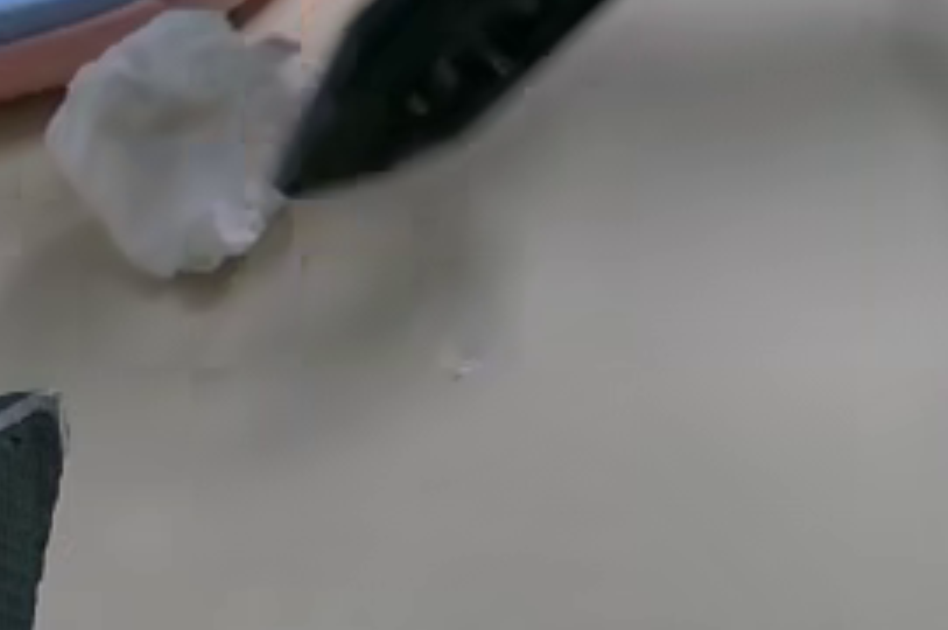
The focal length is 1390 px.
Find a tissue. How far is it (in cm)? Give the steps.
Location: (169, 134)
Edges: (93, 212), (298, 65)
Apparent size = √((298 - 93)² + (212 - 65)²) = 252 px
Physical size ≈ 5.1 cm
Depth = focal length × physical size / apparent size = 1390 × 5.1 / 252 = 28.1 cm
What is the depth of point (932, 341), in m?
0.238
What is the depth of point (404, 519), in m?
0.225
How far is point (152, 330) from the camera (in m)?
0.268
